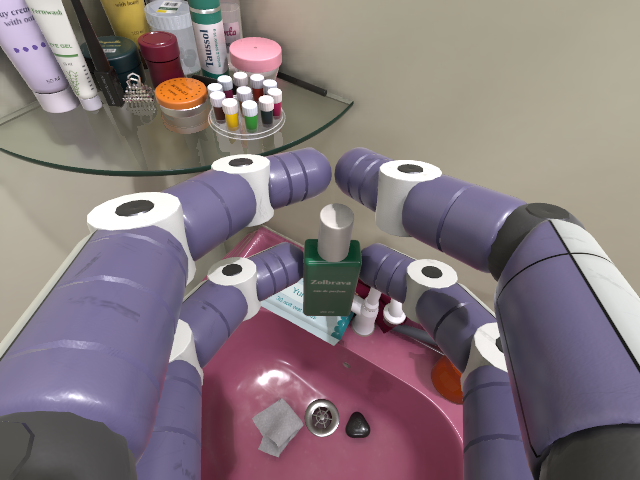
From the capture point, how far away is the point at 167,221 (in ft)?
0.361

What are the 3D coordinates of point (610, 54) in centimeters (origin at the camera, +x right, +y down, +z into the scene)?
(20.6, -13.2, 25.1)

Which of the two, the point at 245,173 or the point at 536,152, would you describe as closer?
the point at 245,173

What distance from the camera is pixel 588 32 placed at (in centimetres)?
24.9

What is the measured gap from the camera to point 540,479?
0.060 metres

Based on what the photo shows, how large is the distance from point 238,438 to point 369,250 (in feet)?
1.789

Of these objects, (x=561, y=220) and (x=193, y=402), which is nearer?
(x=561, y=220)

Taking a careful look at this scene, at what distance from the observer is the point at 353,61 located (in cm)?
34.9

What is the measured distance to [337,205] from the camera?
18.2 cm

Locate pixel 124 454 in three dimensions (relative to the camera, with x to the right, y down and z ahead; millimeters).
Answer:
(-33, 36, 59)

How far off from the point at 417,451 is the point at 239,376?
33.3cm

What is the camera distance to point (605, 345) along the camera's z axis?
6.3 centimetres

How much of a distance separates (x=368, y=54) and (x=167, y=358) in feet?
1.103

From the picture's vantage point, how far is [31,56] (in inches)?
11.44

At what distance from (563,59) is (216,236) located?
0.292 metres

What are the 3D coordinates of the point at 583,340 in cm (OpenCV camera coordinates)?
(4.9, 1.9, 6.6)

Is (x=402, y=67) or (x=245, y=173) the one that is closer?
(x=245, y=173)

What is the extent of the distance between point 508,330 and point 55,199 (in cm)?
47.0

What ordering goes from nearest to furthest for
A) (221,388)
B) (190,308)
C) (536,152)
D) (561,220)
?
1. (561,220)
2. (190,308)
3. (536,152)
4. (221,388)

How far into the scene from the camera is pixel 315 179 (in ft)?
0.557

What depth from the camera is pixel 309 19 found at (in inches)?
13.48

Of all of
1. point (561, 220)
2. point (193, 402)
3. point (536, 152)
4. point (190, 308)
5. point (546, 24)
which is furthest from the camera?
point (536, 152)

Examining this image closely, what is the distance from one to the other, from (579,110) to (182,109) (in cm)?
34.0
